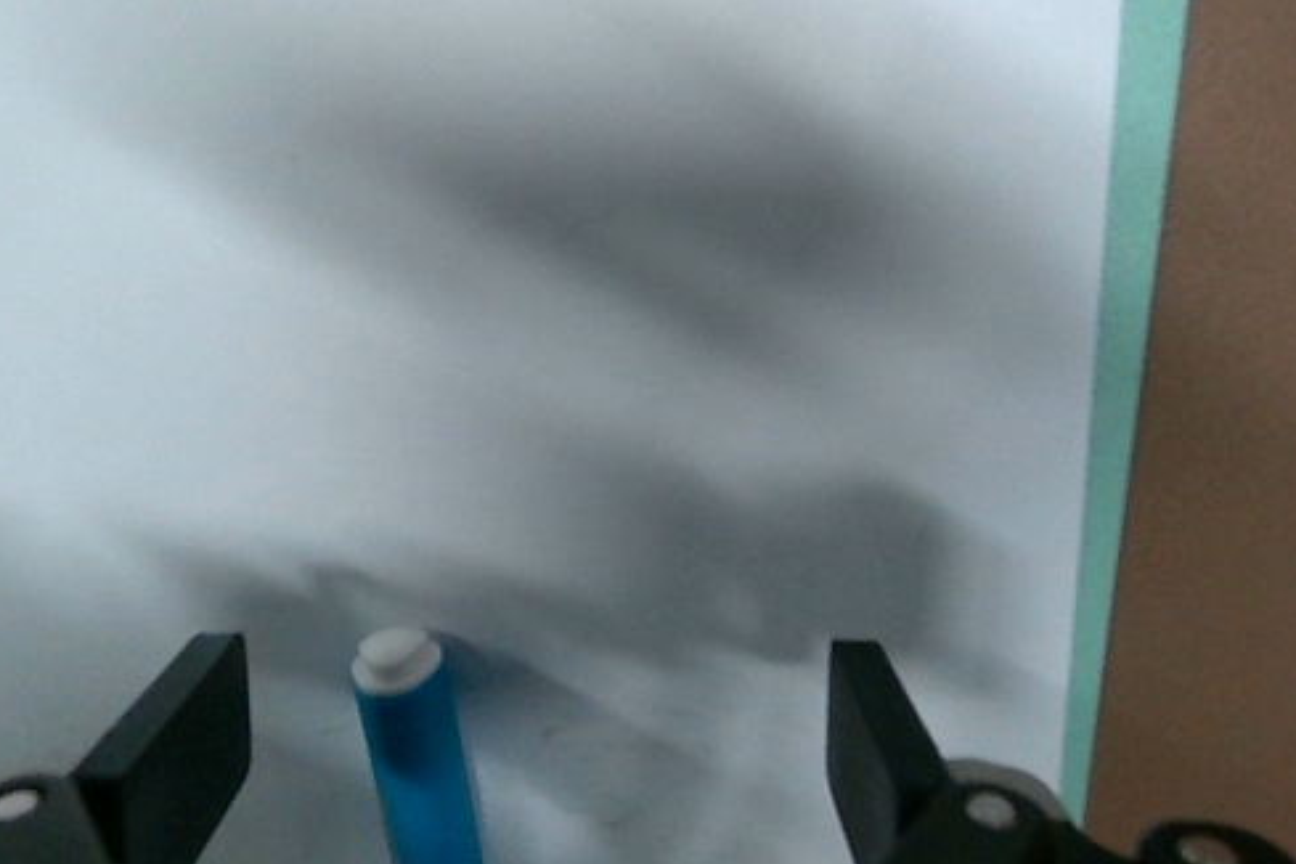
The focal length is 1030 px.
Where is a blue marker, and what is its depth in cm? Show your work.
Location: (406, 703)
Endpoints: (381, 789), (466, 772)
Span in pixels = √((466 − 381)² + (789 − 772)²) = 87 px
Real span ≈ 1.5 cm
Distance from the camera = focal length × real span ÷ span in pixels = 1030 × 1.5 ÷ 87 = 17.8 cm
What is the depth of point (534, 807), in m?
0.187
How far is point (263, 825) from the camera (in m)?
0.193
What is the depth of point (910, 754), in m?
0.118
